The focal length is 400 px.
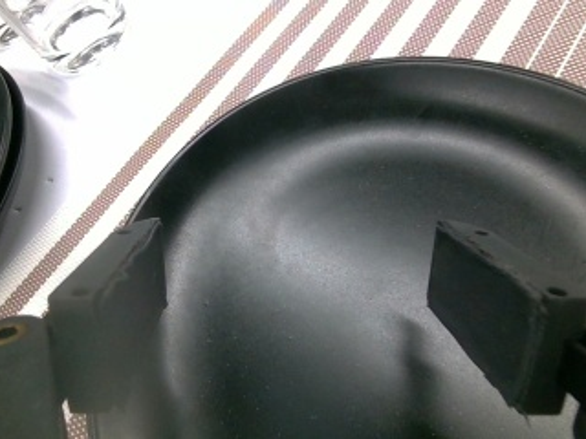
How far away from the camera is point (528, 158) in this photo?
0.521 feet

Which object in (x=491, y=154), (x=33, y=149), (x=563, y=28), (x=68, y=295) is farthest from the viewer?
(x=33, y=149)

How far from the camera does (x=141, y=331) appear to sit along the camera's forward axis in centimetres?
8.4

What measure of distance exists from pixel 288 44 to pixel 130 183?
0.385 feet

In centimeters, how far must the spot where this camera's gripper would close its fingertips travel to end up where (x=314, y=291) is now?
4.7

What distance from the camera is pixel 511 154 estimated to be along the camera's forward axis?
0.16 m

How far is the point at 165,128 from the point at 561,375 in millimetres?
197

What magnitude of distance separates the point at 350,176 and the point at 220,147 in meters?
0.06

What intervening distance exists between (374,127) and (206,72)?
10.9 centimetres

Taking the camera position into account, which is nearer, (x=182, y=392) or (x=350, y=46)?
(x=182, y=392)

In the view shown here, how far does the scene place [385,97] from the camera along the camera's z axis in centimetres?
17.4

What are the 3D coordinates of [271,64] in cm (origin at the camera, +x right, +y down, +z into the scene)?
(-1.2, -8.6, 22.1)

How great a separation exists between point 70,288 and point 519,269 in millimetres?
81

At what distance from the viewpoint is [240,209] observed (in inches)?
6.73

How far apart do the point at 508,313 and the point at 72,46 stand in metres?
0.29

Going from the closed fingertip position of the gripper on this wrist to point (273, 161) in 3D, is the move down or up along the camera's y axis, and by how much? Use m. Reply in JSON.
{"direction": "up", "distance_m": 0.032}

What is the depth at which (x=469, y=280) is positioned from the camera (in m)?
0.09

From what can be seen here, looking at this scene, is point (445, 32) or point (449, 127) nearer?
point (449, 127)

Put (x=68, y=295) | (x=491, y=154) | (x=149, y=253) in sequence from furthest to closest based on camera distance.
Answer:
(x=491, y=154) > (x=149, y=253) > (x=68, y=295)

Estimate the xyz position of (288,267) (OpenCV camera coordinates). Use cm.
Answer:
(-0.2, 1.9, 15.9)

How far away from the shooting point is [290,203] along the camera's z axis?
0.561 feet

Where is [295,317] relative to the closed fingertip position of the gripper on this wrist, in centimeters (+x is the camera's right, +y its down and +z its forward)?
(0.1, 3.1, 3.8)

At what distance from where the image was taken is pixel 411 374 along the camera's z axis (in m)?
0.14

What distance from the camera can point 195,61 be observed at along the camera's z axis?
0.23m

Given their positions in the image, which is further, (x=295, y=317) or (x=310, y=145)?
(x=310, y=145)

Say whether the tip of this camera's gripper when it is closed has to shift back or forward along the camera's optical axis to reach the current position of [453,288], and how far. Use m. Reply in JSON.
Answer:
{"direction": "back", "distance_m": 0.018}

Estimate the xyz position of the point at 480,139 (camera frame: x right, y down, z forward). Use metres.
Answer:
(0.075, -0.032, 0.165)
